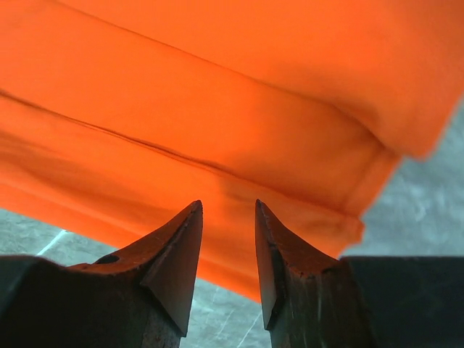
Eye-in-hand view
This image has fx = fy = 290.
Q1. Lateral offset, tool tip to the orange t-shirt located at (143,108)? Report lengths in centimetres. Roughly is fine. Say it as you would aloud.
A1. Five centimetres left.

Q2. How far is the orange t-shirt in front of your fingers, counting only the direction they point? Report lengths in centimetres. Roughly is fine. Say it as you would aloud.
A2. Five centimetres.

